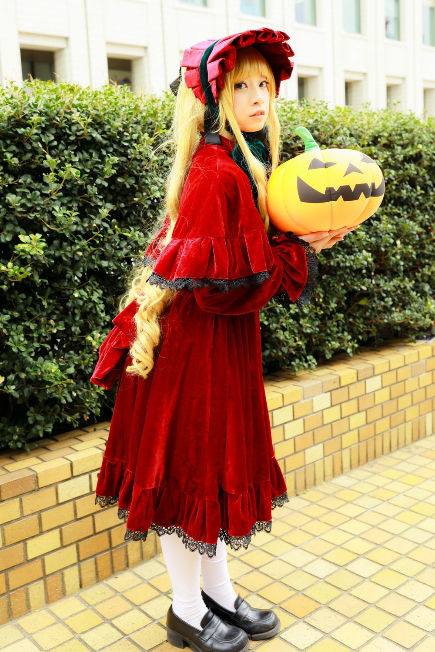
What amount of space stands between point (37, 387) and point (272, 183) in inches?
54.7

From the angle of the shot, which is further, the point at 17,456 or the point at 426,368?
the point at 426,368

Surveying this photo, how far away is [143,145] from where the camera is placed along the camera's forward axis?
294 centimetres

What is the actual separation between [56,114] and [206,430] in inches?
62.7

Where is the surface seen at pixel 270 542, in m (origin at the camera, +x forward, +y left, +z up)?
(3.10, -0.27, -1.11)

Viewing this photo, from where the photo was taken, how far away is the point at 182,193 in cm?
200

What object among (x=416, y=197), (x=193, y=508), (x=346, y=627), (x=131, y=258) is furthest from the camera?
(x=416, y=197)

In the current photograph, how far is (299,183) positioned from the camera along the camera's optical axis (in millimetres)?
1972

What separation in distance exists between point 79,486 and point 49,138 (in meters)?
1.53

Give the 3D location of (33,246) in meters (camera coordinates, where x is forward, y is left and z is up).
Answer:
(2.53, 0.76, 0.33)

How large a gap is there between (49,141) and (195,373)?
4.41ft

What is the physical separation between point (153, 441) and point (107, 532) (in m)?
0.95

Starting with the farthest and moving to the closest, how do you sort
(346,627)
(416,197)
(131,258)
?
(416,197)
(131,258)
(346,627)

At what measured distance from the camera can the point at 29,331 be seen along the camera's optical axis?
269 centimetres

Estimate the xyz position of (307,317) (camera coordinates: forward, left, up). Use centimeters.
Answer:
(381, -57, 6)

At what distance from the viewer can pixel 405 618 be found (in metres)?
2.46

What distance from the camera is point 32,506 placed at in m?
2.52

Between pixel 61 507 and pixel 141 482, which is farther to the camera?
pixel 61 507

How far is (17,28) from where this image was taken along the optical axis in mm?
15414

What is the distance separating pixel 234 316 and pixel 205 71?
0.79 meters

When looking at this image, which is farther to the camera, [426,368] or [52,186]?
[426,368]

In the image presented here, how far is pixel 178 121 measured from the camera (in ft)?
6.89

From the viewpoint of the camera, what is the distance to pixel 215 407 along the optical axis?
2.02m
